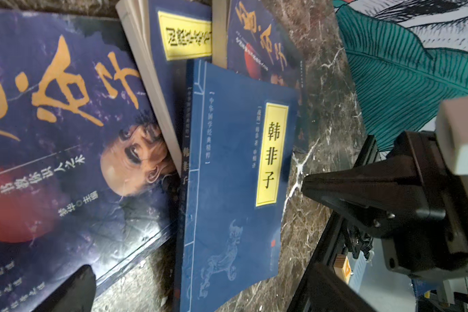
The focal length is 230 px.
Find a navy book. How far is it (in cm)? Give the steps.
Position in the image: (239, 125)
Edges: (229, 299), (243, 76)
Size in the image = √((243 − 229)² + (299 − 76)²) = 223 px
True size ≈ 18.1 cm
Distance = focal length × true size ÷ size in the image = 230 × 18.1 ÷ 223 = 18.7 cm
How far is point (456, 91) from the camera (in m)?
0.548
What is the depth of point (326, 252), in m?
0.368
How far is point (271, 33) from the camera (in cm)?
29.7
